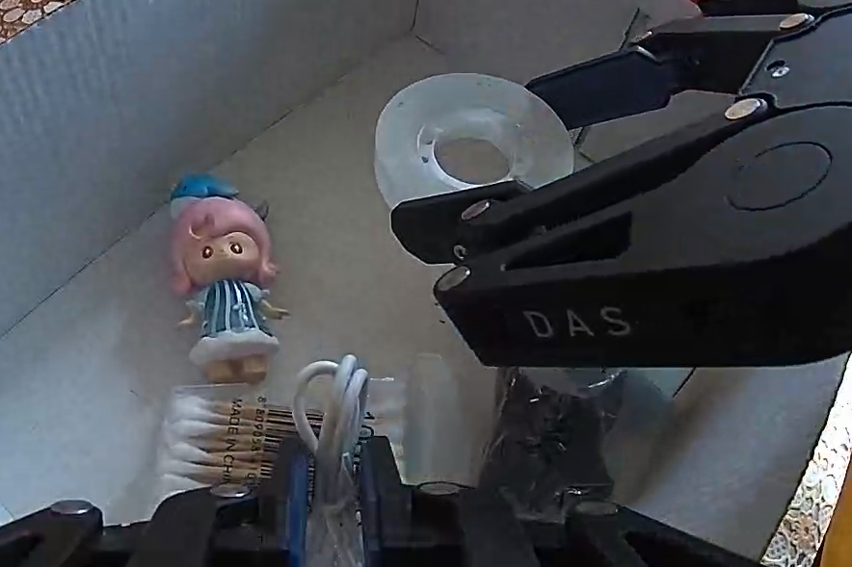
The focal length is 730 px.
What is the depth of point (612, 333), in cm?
11.0
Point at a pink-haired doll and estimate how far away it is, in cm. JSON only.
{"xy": [223, 270], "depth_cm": 23.2}
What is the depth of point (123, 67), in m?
0.210
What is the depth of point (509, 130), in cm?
21.1
